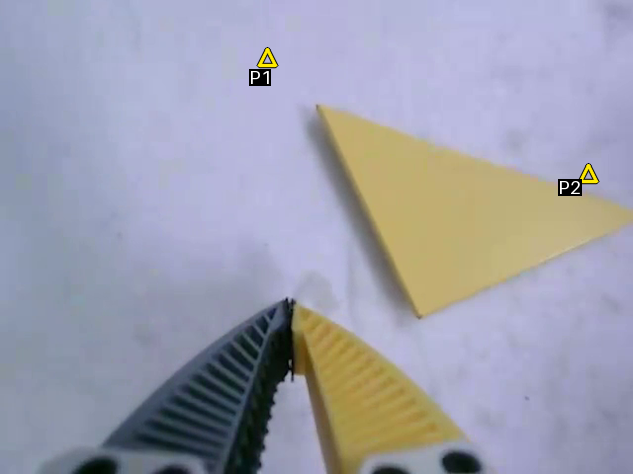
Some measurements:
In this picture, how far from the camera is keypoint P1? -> 137mm
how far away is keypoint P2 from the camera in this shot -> 134mm
